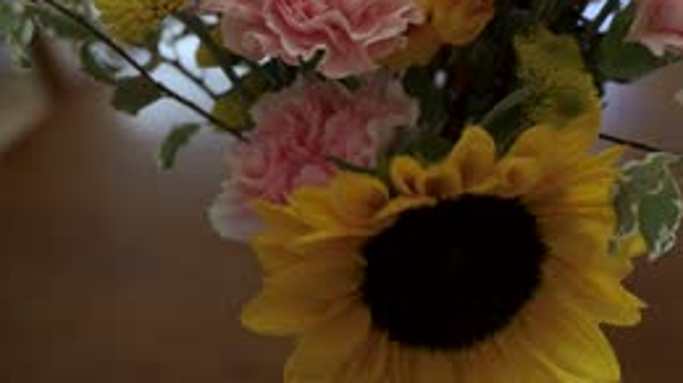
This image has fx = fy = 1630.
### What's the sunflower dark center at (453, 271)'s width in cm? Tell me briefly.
5.7 centimetres or so.

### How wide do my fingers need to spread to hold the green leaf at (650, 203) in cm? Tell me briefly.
Around 1.9 centimetres, I'd say.

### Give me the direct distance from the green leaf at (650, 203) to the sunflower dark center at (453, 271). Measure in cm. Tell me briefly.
Looks like 7.4 centimetres.

